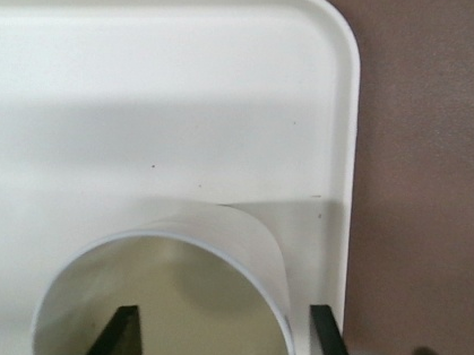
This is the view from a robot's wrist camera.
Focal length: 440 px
Relative to the gripper, where exactly is the cup at <201, 271>: left/right, above/below, ahead/behind?
Answer: Left: 0.011 m, up: 0.008 m and forward: 0.033 m
